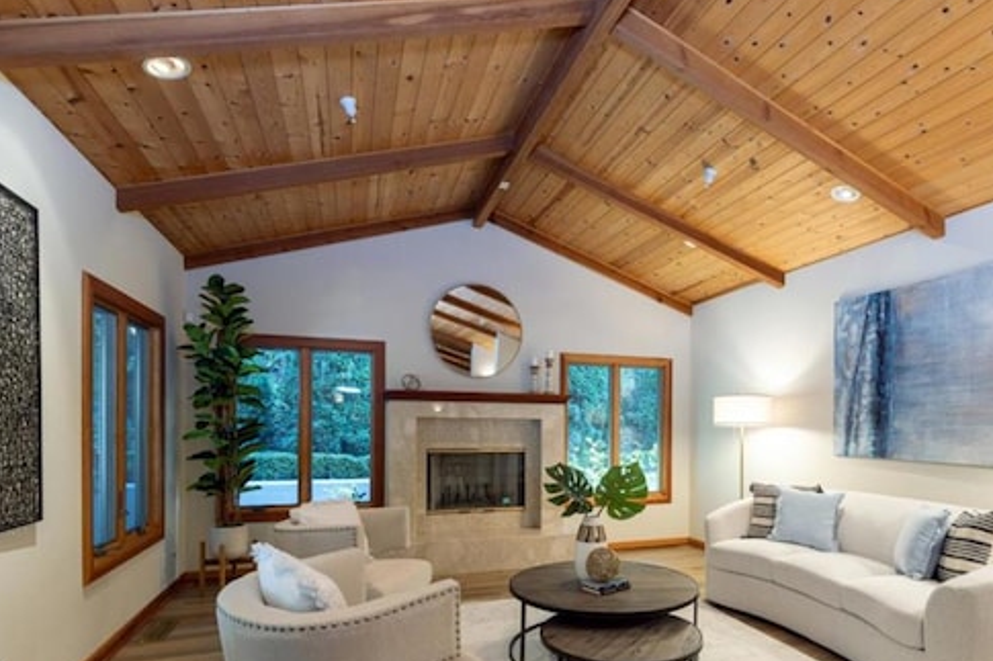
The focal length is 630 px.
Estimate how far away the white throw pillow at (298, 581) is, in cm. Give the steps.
Opposite edges: (250, 554), (346, 603)
Real size ~ 35.2 cm
Apparent size = sqrt((346 - 250)**2 + (603 - 554)**2) = 108 px
Depth = focal length * real size / apparent size = 630 * 35.2 / 108 = 205.3 cm
